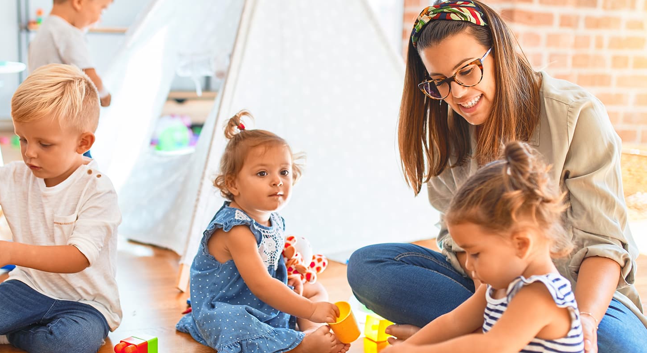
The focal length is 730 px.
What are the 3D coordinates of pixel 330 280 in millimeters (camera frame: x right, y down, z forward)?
(20, 289, 2020)

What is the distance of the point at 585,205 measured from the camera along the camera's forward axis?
126cm

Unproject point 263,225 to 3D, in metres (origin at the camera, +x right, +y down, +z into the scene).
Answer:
(-0.13, 0.10, 1.56)

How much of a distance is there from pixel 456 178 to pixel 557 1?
1.96m

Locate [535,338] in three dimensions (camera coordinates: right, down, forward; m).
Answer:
(0.30, 0.23, 1.02)

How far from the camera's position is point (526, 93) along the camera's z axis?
1316 mm

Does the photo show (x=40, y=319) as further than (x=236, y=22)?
No

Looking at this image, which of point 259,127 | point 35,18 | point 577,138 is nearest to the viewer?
point 577,138

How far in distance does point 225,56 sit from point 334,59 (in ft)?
1.17

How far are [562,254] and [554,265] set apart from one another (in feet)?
0.64

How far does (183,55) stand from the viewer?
2.50 metres

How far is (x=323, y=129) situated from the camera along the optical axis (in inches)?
92.6

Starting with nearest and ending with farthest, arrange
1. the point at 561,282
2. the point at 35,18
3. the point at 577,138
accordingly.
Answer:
1. the point at 561,282
2. the point at 577,138
3. the point at 35,18

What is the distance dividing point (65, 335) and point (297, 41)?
4.10 feet

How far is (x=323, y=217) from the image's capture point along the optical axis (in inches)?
91.9

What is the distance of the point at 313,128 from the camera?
233cm

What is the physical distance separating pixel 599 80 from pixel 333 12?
1566mm

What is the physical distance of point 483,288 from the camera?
1141 mm

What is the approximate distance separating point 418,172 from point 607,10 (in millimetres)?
2286

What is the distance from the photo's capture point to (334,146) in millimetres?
2373

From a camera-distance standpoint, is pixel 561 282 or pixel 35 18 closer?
pixel 561 282

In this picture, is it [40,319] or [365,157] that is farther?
[365,157]

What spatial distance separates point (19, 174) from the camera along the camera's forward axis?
1509 millimetres
